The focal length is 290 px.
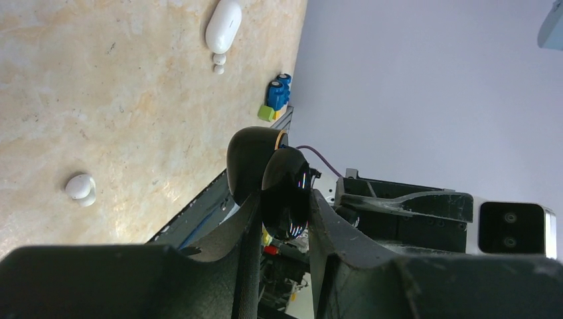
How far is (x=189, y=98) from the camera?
1.124ft

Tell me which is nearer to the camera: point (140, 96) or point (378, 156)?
point (140, 96)

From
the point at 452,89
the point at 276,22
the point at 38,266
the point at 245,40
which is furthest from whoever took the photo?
the point at 452,89

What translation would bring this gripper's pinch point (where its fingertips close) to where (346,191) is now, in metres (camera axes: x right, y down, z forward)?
(0.046, 0.005, 0.072)

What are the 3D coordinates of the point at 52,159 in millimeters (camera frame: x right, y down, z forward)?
(-166, 0, 201)

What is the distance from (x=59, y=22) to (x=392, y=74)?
0.732 meters

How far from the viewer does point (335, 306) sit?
0.220 feet

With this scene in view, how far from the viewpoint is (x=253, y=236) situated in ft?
0.325

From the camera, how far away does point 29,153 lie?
0.608 feet

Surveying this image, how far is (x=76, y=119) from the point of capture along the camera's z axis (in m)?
0.209

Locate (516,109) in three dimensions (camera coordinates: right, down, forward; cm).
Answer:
(57.2, -12.3, 70.5)

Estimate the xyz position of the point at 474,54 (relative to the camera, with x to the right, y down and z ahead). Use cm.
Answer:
(45.2, -25.3, 68.1)

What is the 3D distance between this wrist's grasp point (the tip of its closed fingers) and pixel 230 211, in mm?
466

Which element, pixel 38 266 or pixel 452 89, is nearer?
pixel 38 266

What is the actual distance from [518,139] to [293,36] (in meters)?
0.632

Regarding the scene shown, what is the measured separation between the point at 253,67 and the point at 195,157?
19.8 centimetres

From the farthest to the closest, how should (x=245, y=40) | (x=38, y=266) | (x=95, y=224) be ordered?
(x=245, y=40) > (x=95, y=224) > (x=38, y=266)

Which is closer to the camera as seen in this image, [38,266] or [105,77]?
[38,266]

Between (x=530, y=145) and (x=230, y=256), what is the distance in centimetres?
92.3

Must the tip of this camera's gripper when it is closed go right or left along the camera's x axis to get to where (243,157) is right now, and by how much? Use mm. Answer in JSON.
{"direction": "left", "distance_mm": 21}

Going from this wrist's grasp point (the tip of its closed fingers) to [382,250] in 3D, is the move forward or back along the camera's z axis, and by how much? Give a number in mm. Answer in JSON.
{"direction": "back", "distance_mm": 71}

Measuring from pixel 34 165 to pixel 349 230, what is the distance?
8.40 inches

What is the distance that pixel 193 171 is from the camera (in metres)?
0.409

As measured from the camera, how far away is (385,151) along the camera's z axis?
856mm

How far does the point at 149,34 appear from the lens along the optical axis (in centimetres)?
25.1

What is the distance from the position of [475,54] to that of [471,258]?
2.698 ft

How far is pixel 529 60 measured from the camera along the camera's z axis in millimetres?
654
